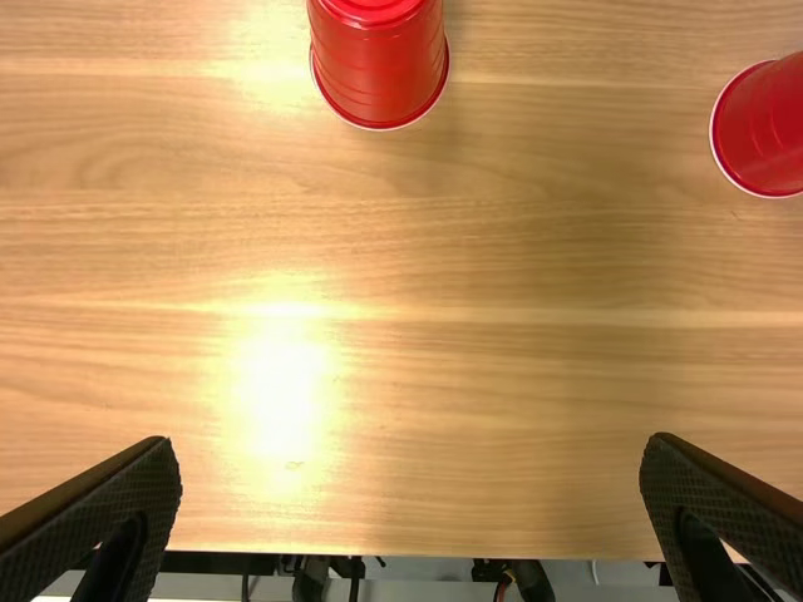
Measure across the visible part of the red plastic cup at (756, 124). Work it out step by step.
Actual span ~ 8.6 cm
Opposite edges: (756, 65), (756, 195)
Span in pixels = 195 - 65 = 130 px
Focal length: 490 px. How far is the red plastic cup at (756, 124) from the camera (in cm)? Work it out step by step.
Depth = focal length * actual span / span in pixels = 490 * 8.6 / 130 = 32.4 cm
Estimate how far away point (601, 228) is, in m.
0.34
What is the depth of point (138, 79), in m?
0.33
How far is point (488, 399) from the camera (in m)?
0.35
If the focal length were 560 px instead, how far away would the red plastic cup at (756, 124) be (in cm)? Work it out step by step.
Depth = focal length * actual span / span in pixels = 560 * 8.6 / 130 = 37.0 cm
